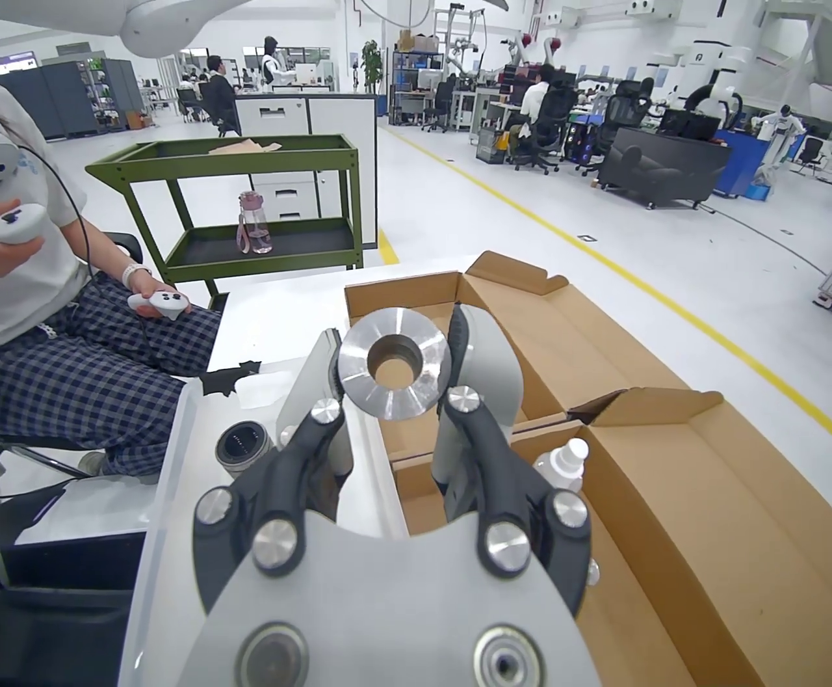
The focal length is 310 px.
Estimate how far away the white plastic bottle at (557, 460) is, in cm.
24.7
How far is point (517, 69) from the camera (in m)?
3.98
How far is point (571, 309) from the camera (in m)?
0.59
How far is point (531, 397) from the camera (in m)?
0.39
